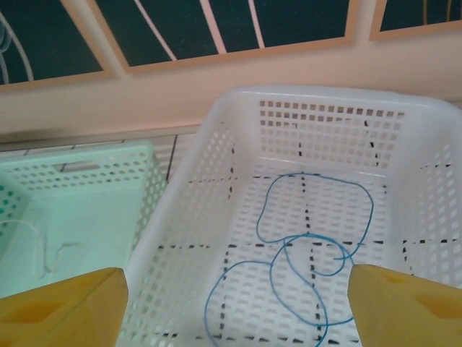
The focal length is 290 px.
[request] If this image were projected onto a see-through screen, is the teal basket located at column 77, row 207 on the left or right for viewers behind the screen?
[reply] right
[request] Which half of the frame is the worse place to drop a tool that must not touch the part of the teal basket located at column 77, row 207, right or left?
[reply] left
